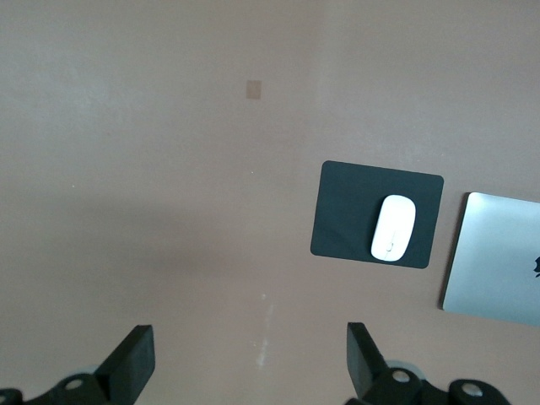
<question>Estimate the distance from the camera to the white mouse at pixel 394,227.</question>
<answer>21.6 in.</answer>
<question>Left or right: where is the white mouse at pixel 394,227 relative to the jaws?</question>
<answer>Right.</answer>
